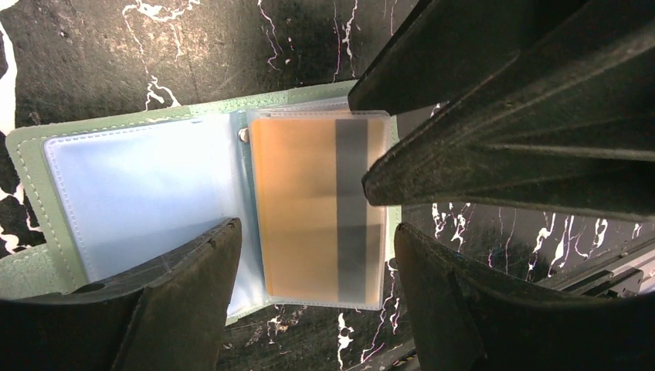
Check whether the width of the orange-gold credit card @ column 314, row 152 is under 1 inch.
no
So how far away from us is the orange-gold credit card @ column 314, row 152 in this picture?
5 inches
